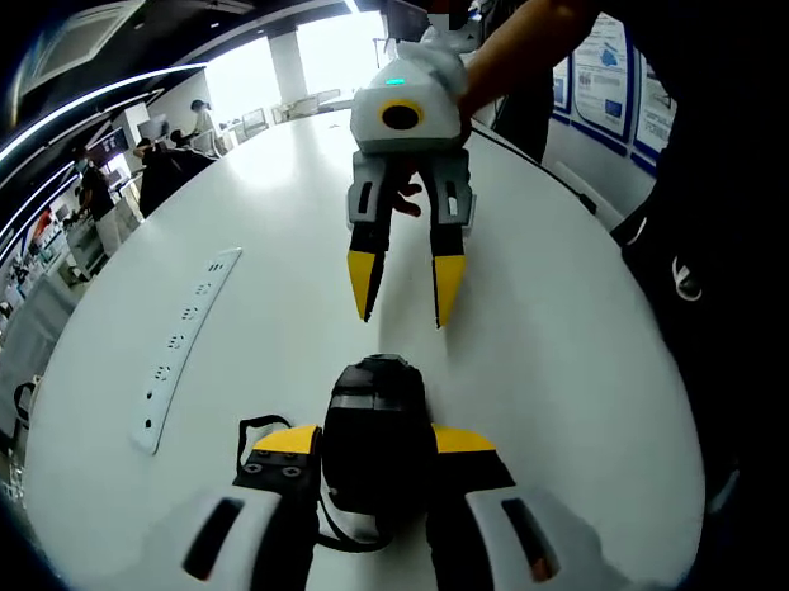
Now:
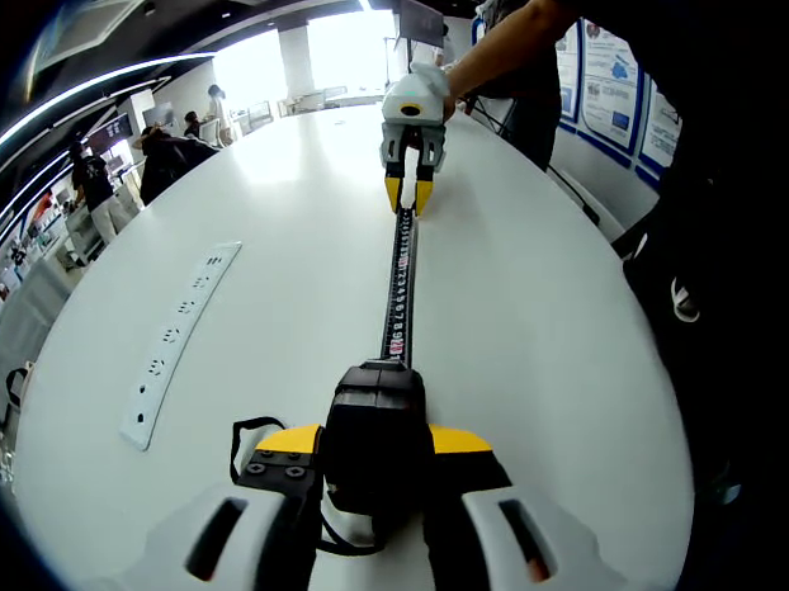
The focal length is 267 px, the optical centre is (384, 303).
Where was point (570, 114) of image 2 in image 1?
[562, 105]
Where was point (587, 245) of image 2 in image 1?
[588, 237]
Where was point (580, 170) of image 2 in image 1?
[575, 160]
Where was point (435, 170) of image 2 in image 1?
moved
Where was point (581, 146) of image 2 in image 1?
[576, 136]
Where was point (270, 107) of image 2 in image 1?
[265, 114]
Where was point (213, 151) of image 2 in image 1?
[210, 161]
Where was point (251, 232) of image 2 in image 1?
[251, 238]
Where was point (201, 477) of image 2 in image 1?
[208, 478]
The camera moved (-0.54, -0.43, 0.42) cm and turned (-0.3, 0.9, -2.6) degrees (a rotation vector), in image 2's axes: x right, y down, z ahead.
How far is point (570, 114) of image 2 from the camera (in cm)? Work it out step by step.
Same point in image 1: (562, 105)
Lens distortion: too large to triangulate
Depth by eye ≈ 154.2 cm
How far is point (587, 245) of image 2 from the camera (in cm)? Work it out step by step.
Same point in image 1: (588, 237)
Lens distortion: too large to triangulate
Depth by eye ≈ 31.2 cm
